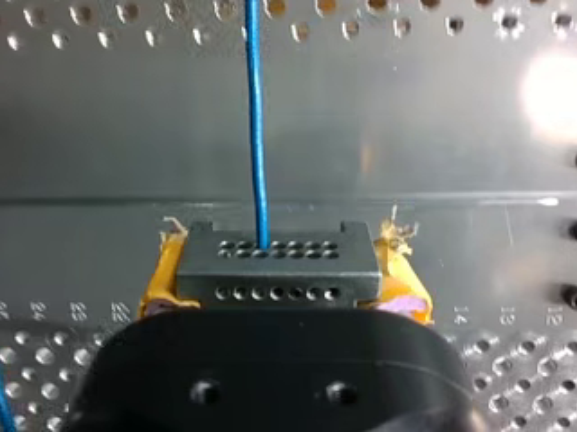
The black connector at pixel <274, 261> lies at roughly 11 centimetres from the camera.
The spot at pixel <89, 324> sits 29 centimetres from the camera.
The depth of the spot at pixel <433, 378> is 8 centimetres.
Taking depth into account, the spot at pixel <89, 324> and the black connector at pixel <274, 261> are 21 centimetres apart.
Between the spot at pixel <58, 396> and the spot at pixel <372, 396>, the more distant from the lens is the spot at pixel <58, 396>.
